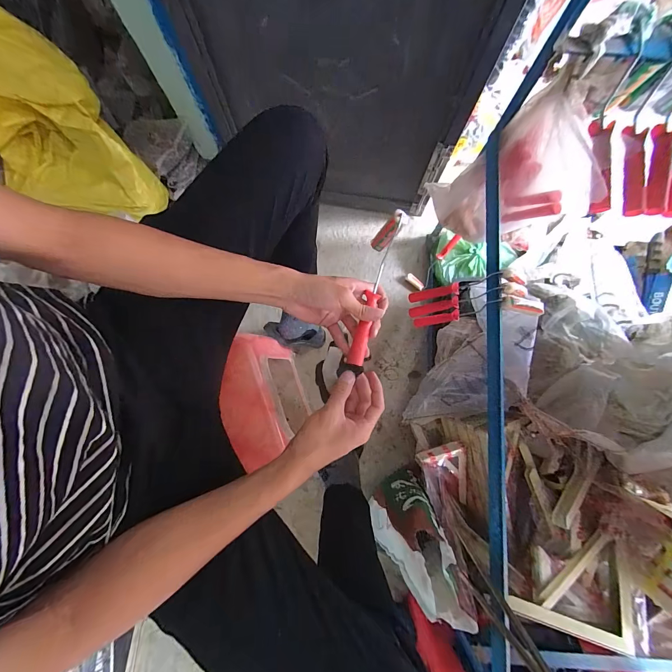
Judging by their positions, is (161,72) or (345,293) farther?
(161,72)

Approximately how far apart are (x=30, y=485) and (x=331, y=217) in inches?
39.41

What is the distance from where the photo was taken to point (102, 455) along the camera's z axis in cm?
30.3

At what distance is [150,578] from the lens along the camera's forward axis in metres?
0.306

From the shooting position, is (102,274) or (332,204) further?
(332,204)

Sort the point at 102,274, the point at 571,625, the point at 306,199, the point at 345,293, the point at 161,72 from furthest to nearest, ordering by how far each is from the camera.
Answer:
the point at 161,72, the point at 571,625, the point at 306,199, the point at 345,293, the point at 102,274

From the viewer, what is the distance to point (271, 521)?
43.3 centimetres

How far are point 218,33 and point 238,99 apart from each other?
139mm

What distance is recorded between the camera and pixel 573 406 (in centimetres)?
65.9

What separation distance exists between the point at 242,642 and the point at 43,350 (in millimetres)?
385

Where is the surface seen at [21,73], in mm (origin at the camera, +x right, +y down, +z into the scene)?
(-685, -571, 701)

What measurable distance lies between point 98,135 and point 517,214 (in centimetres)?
96.0

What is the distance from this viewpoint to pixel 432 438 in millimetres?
902

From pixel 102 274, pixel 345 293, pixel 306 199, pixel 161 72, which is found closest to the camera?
pixel 102 274

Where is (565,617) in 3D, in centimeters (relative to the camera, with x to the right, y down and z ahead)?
(43.7, 53.6, 61.4)

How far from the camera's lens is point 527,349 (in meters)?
0.636

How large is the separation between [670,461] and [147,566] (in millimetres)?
803

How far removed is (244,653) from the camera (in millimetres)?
369

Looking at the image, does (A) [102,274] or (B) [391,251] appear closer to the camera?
(A) [102,274]

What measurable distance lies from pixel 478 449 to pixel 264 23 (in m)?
0.991

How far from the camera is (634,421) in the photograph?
619 millimetres

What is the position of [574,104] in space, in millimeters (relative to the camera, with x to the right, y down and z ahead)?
(385, -373, 519)

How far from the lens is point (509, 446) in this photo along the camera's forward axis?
750 mm
